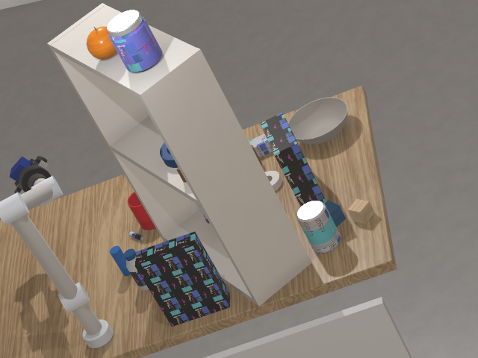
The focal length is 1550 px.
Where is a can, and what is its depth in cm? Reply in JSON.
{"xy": [318, 227], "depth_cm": 364.9}
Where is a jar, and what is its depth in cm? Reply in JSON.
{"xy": [134, 41], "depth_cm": 331.6}
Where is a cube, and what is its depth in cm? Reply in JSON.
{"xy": [361, 211], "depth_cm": 370.1}
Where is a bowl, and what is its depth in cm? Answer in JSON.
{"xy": [319, 120], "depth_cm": 412.5}
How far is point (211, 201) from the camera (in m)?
3.480
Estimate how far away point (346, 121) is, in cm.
408.9
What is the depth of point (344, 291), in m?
4.892
